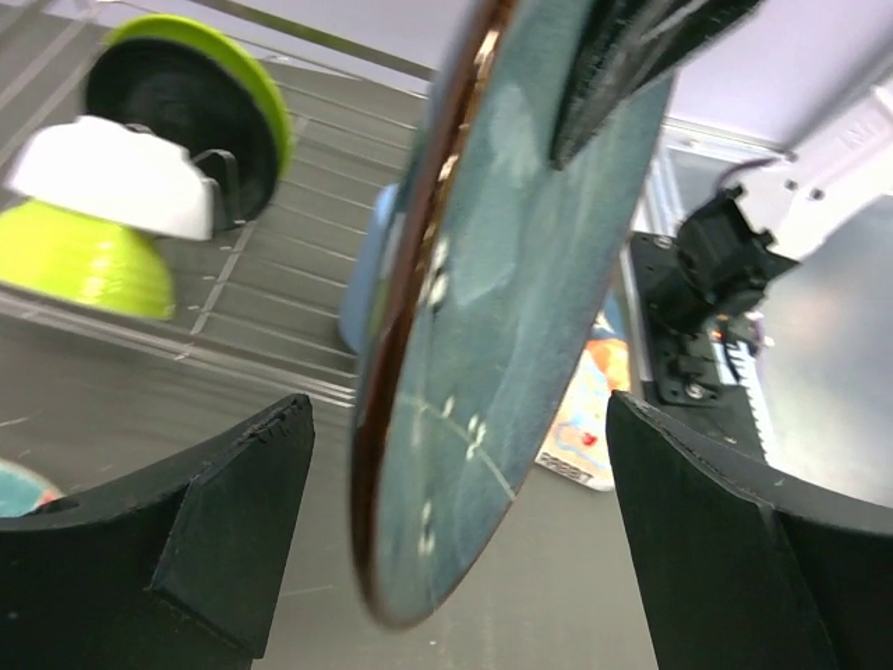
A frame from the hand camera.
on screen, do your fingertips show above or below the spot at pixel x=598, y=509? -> above
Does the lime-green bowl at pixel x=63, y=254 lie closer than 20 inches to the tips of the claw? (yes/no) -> yes
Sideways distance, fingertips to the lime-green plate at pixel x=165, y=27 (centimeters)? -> left by 20.2 centimeters
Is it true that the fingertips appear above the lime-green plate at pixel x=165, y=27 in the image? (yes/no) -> no
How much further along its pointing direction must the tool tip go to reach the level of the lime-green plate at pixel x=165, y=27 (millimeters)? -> 316 millimeters
